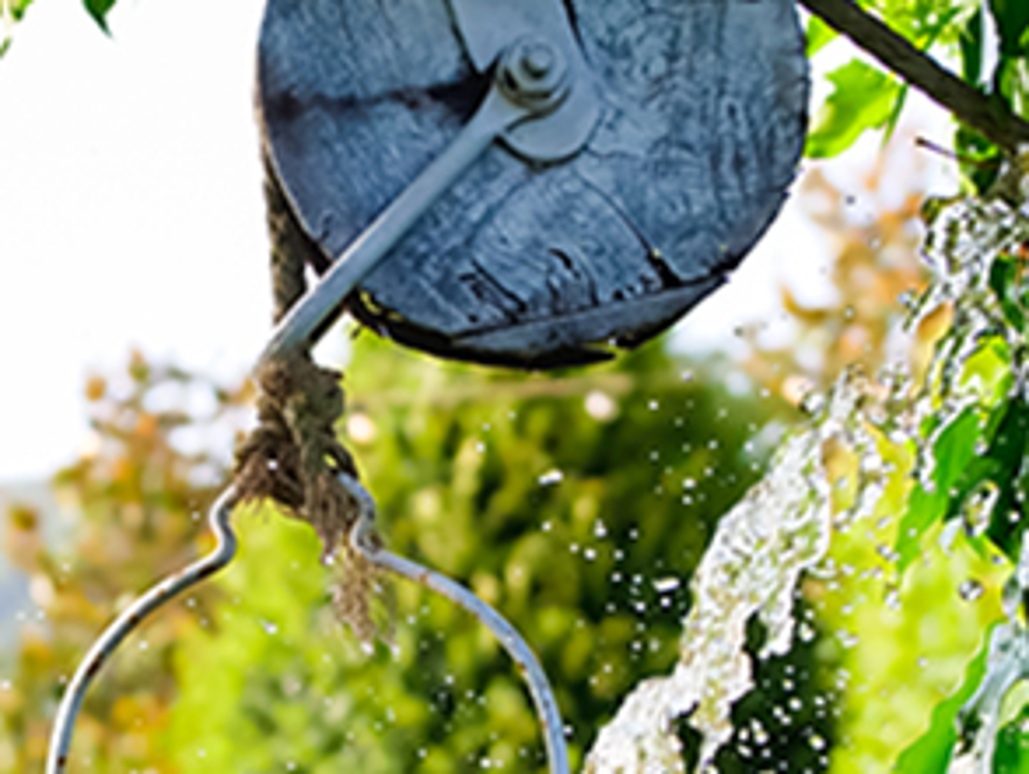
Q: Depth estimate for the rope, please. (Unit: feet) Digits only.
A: 4.1
